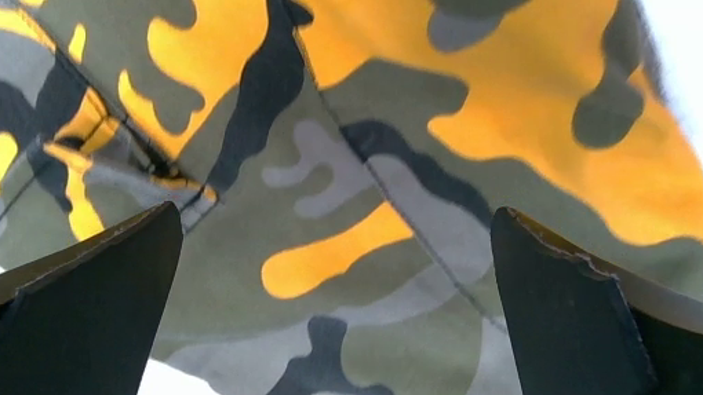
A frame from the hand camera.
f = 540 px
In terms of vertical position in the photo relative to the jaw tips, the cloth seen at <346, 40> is further up.
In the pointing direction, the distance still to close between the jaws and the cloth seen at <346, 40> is 56mm.
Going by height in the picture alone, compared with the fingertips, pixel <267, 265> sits lower.
